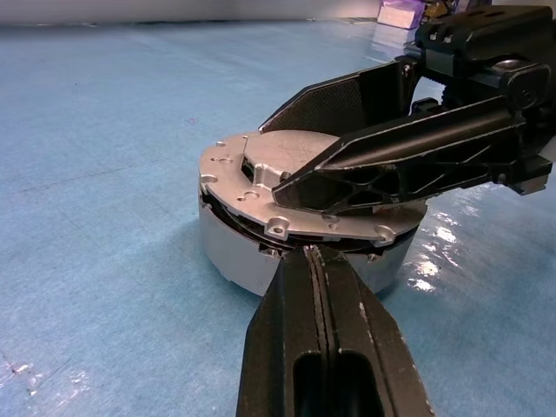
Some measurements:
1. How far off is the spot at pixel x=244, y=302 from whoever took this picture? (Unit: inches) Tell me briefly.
The distance between the lens and the spot at pixel x=244, y=302 is 5.4 inches.
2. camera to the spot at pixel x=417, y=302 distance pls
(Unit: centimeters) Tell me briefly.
In camera coordinates, the spot at pixel x=417, y=302 has a depth of 14.8 centimeters.
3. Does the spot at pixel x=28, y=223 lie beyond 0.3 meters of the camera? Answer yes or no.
no
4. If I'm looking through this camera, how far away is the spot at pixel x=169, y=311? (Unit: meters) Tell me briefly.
The z-distance from the camera to the spot at pixel x=169, y=311 is 0.129 meters.
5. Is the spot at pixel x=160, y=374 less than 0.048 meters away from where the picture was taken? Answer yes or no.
no
